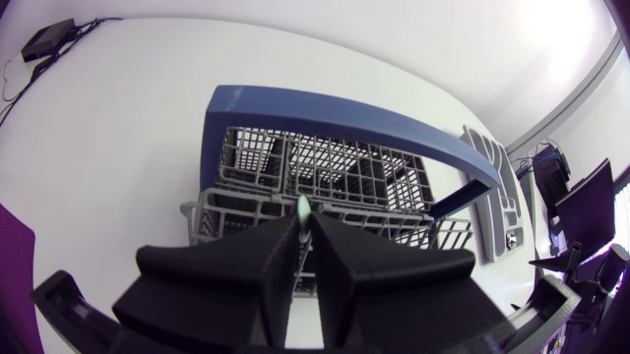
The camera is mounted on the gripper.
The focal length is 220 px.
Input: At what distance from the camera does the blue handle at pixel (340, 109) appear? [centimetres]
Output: 9.0 cm
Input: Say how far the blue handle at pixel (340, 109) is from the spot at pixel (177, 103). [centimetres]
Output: 31.9 cm
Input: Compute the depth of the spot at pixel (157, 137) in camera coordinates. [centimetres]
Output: 27.1 cm
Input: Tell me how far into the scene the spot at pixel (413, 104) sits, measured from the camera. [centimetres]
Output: 52.7 cm
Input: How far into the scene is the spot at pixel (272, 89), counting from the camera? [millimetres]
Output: 88 mm
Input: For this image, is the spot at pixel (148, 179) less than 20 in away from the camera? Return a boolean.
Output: true
